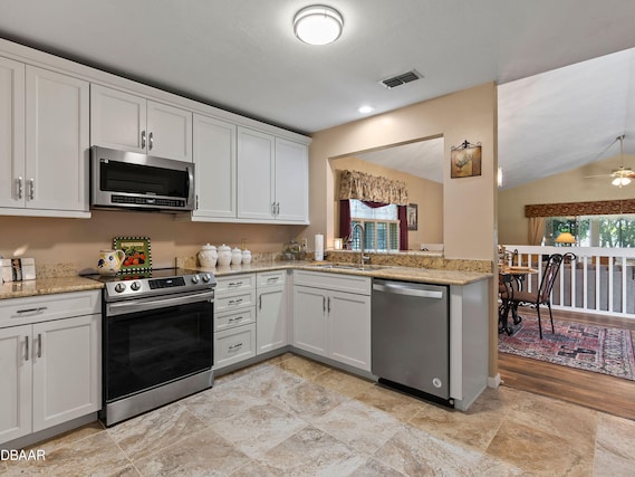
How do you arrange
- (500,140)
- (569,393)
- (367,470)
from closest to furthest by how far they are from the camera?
(367,470) < (569,393) < (500,140)

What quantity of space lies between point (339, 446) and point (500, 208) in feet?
33.2

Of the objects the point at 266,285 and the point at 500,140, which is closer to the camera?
the point at 266,285

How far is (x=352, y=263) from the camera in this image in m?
3.83

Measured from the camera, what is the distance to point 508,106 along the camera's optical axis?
456 cm

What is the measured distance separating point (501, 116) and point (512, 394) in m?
3.81

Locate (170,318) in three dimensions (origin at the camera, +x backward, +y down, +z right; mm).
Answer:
(-2459, 578, -1061)

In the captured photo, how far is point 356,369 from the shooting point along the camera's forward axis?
3008 millimetres

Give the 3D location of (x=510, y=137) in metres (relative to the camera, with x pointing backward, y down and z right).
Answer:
(-5.81, -1.68, 3.23)

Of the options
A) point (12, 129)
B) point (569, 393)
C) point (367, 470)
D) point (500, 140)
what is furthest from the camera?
point (500, 140)

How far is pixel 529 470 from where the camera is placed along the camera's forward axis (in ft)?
5.92

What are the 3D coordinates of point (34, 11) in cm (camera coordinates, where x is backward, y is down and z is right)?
(-189, -126, -158)

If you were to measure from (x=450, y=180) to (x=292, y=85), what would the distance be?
1583mm

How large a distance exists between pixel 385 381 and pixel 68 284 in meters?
2.40

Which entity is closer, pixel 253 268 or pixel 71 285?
pixel 71 285

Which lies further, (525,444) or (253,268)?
(253,268)

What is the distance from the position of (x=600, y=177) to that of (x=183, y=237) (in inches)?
384

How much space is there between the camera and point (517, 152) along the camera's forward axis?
668 cm

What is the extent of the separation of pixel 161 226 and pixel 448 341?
2594 mm

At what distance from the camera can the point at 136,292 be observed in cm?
226

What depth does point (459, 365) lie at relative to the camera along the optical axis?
2378 millimetres

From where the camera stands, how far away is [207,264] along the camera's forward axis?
3.29 metres

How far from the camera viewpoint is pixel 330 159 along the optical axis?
13.3 ft
